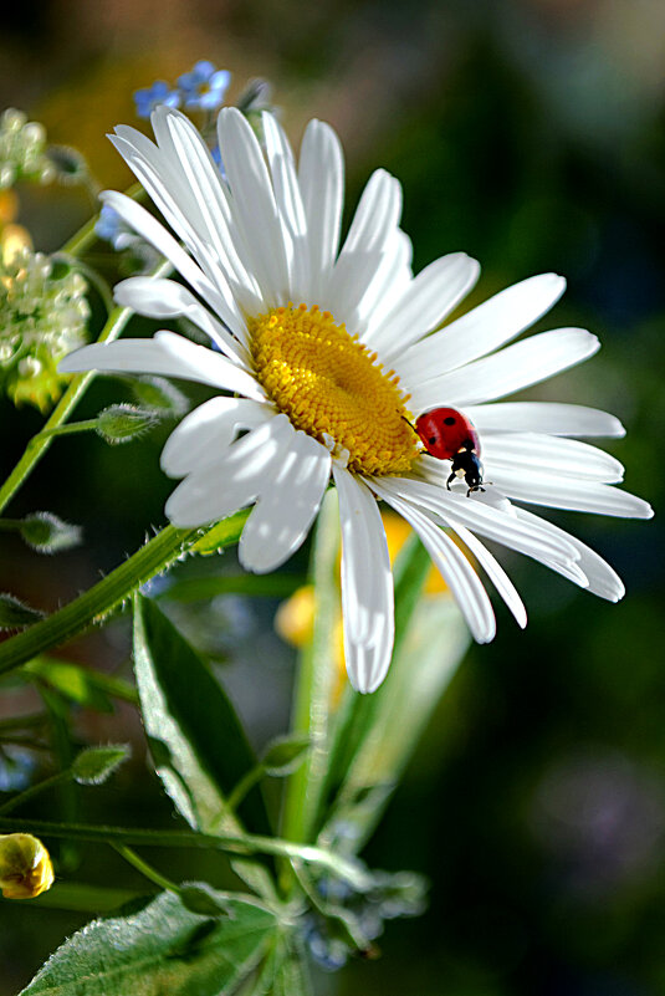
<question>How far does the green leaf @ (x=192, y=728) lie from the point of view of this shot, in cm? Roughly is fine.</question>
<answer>Looks like 12 cm.</answer>
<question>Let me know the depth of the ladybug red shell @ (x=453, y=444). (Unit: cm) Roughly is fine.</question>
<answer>Its depth is about 12 cm.</answer>
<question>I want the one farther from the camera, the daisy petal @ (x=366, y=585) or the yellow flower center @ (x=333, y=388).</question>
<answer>The farther one is the yellow flower center.</answer>
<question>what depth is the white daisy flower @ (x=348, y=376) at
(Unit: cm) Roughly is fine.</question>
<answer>Maybe 13 cm.</answer>
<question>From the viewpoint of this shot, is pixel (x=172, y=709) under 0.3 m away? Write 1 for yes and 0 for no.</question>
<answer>1</answer>
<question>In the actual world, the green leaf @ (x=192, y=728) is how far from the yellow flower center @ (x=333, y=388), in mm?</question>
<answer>Close to 30 mm.</answer>
